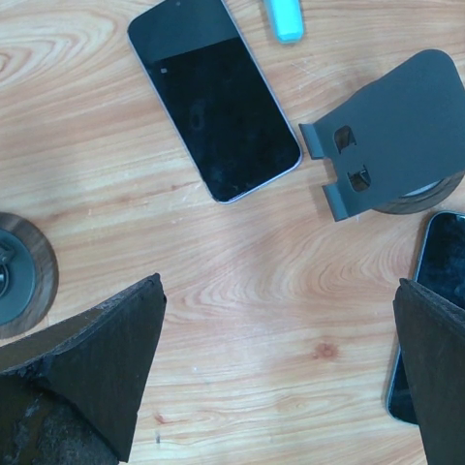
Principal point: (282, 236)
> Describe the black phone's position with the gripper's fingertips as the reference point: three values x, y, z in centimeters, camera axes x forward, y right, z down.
(14.0, -4.6, -11.4)
